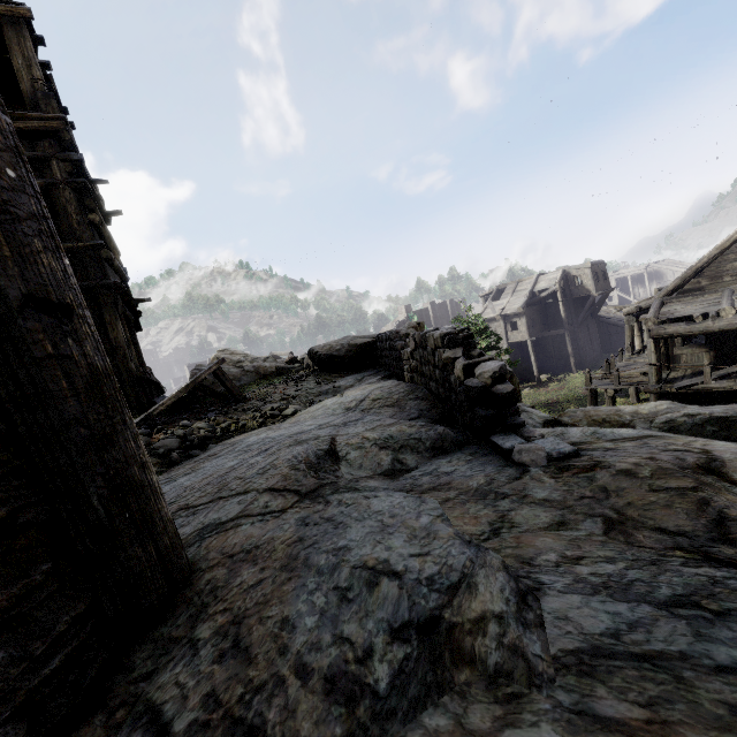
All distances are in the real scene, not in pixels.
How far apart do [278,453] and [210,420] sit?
10.6 ft

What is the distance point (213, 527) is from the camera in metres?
1.83

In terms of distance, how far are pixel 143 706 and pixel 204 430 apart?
409 centimetres

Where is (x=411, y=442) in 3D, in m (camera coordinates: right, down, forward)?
(0.30, 0.51, 2.54)

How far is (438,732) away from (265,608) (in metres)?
0.65

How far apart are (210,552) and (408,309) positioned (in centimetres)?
4713

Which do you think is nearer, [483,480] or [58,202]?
[483,480]

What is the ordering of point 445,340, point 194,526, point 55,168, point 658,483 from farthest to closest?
point 55,168, point 445,340, point 194,526, point 658,483

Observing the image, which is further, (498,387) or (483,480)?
(498,387)

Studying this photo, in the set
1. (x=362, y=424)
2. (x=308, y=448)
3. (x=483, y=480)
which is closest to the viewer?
(x=483, y=480)

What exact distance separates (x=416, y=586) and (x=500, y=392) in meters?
1.47

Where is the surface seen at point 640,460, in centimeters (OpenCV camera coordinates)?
(114, 38, 154)

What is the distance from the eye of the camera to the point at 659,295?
1630 centimetres

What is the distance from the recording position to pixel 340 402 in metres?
5.05

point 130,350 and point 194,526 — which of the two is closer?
point 194,526

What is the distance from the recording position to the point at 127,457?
1312 mm

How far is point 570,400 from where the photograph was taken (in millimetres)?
25547

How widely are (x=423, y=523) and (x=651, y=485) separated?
0.87m

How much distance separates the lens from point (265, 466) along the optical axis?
2.54 meters

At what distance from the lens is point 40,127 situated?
7609 mm

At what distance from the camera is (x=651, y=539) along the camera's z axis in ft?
3.76

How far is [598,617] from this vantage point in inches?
35.8

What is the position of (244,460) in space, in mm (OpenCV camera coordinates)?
(-1013, 749, 3016)
